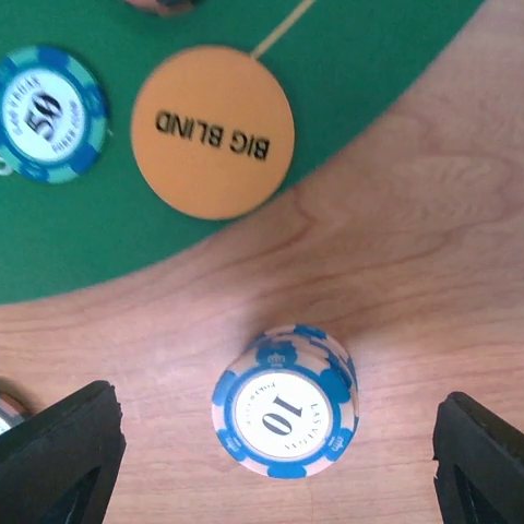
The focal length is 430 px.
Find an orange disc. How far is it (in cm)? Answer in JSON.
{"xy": [212, 128], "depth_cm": 12.5}
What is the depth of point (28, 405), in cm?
15.9
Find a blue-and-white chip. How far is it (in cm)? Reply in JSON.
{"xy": [44, 106], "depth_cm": 13.0}
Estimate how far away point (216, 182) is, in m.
0.128
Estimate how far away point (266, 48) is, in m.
0.122
